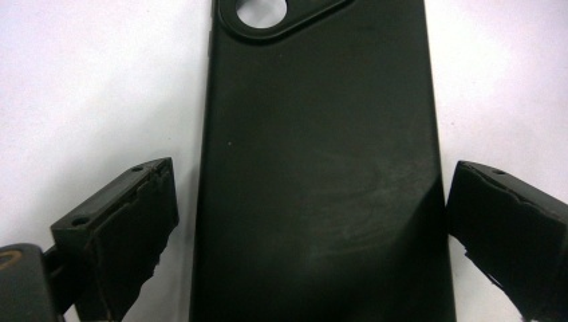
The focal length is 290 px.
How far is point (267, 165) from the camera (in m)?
0.09
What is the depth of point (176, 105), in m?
0.10
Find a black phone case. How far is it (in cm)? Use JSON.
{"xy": [322, 231], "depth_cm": 8.8}
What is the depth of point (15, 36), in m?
0.11
